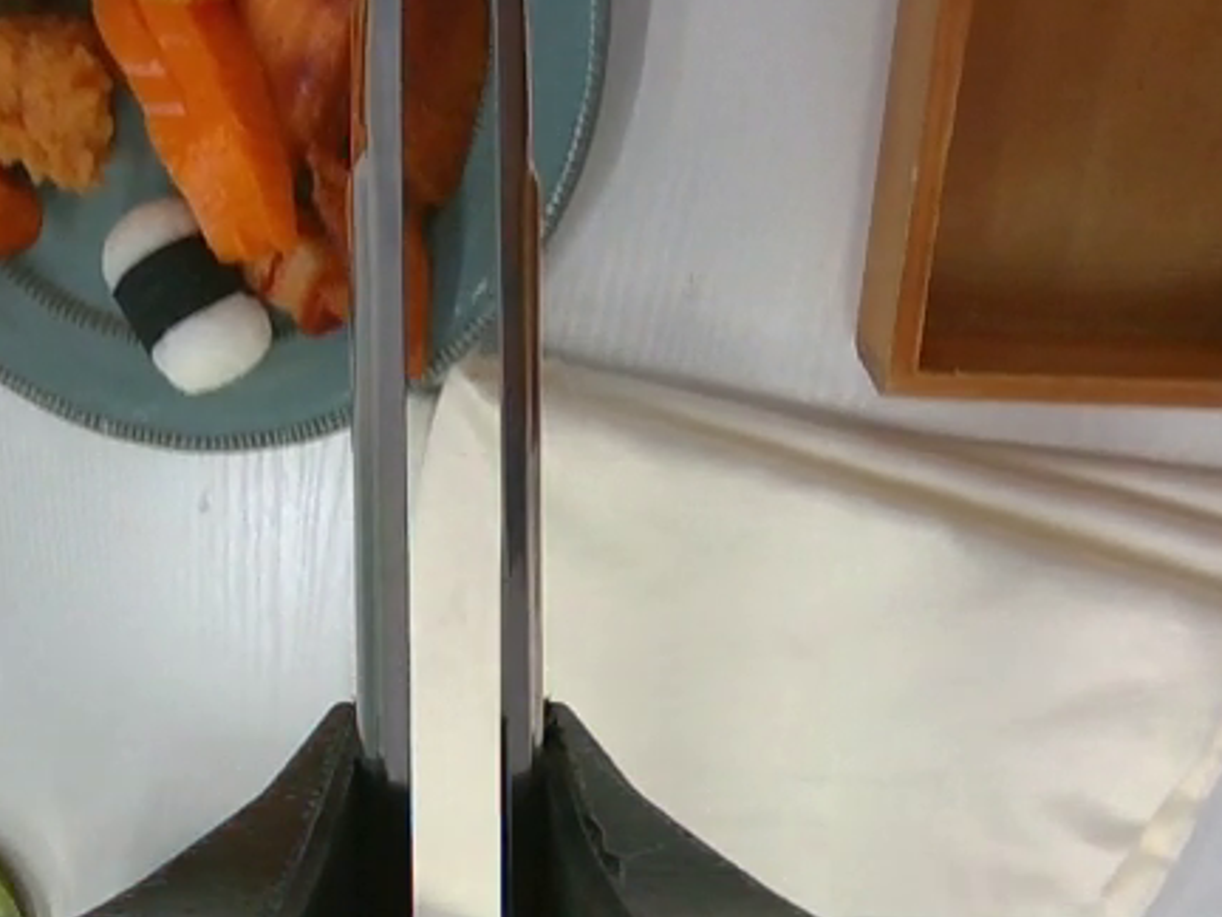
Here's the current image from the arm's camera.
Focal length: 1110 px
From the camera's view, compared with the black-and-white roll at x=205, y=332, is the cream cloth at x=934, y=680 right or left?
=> Right
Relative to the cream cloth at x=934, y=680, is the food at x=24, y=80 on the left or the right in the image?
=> Left
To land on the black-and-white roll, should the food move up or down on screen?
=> Down
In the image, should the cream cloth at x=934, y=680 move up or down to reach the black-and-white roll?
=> Up
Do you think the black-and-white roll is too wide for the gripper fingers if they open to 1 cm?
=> Yes
